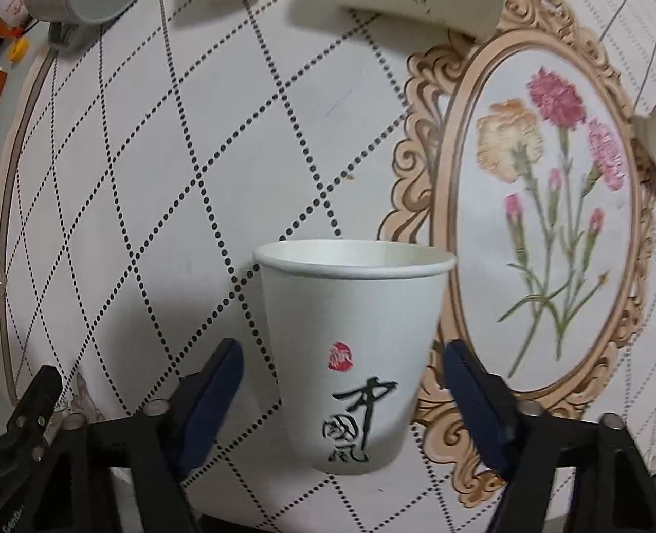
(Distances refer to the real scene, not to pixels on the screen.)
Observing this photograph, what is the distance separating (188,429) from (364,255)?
0.346 ft

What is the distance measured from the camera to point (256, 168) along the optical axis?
15.3cm

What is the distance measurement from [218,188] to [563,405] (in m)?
0.253

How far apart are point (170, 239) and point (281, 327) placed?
97 millimetres

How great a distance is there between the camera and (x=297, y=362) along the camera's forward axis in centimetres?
10.0

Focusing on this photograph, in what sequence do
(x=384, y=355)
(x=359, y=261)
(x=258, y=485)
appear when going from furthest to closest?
(x=258, y=485) > (x=359, y=261) > (x=384, y=355)

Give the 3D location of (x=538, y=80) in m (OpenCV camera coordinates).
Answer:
(0.131, -0.117, 0.142)

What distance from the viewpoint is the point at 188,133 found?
0.154 metres

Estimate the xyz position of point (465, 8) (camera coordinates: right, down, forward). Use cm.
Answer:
(6.5, -12.5, 10.4)

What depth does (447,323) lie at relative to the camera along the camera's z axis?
0.154 m

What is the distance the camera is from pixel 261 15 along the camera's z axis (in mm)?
147

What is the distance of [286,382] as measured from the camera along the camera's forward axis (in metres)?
0.107

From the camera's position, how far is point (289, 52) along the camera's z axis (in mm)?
148

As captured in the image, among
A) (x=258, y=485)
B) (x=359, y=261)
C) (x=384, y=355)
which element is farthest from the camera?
(x=258, y=485)

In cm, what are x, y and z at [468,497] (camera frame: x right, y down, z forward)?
(9.4, 16.1, 16.0)

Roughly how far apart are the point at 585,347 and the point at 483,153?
14.2 centimetres

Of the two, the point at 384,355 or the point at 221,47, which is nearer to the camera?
the point at 384,355

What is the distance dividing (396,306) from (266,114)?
4.82 inches

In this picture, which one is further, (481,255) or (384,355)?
(481,255)

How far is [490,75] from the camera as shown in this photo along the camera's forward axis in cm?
14.4

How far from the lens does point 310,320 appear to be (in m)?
0.092

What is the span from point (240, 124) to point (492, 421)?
16.9cm
